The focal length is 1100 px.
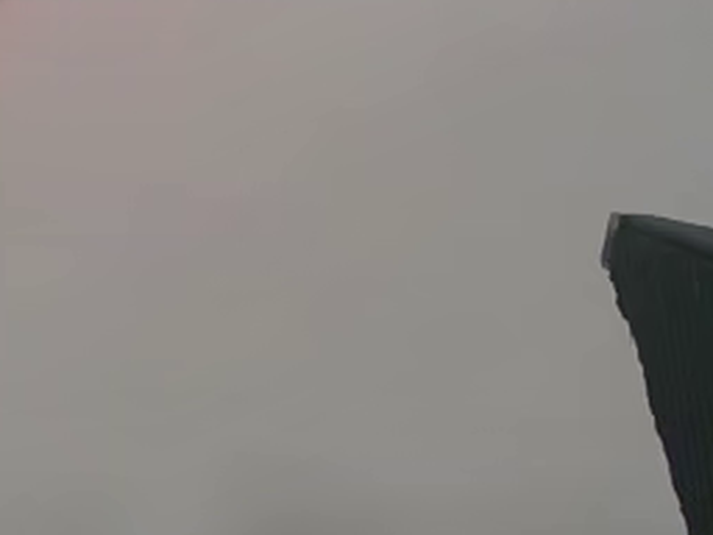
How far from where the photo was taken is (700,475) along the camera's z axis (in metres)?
0.095

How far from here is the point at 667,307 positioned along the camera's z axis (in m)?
0.101

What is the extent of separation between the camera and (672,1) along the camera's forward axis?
299 millimetres

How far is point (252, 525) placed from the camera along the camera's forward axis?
0.560 feet
